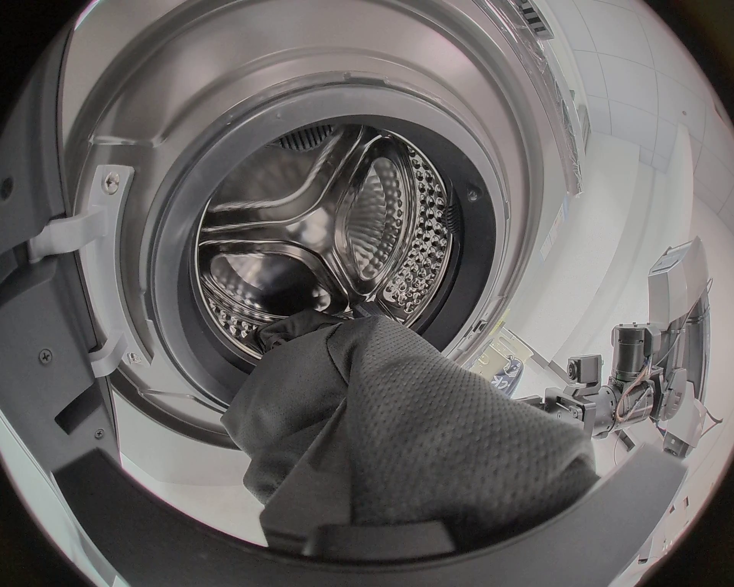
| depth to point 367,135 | 33.0 cm |
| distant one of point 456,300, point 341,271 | Point 341,271 |
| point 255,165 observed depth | 28.4 cm |
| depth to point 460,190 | 16.9 cm |
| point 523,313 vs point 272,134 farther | Point 523,313 |
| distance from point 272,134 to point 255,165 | 30.9 cm |
